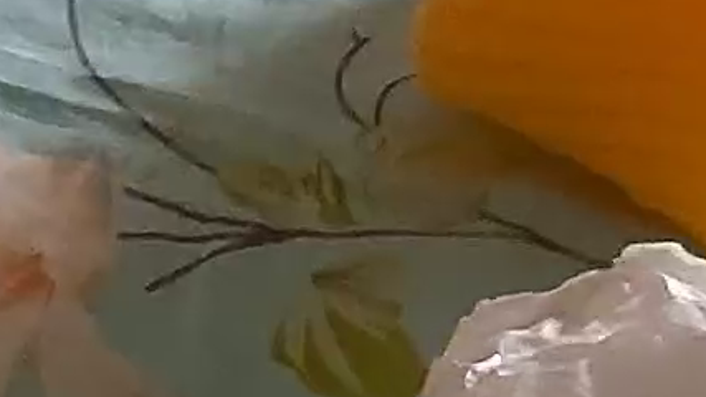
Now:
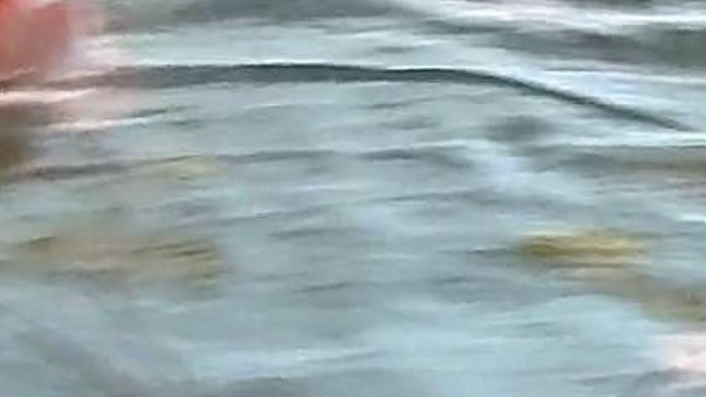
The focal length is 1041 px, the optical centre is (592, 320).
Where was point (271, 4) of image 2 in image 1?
out of view
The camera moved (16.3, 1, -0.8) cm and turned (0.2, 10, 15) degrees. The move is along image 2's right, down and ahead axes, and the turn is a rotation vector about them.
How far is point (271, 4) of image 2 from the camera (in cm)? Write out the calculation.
Same point in image 1: out of view, so can't triangulate
Estimated depth ≈ 28.5 cm
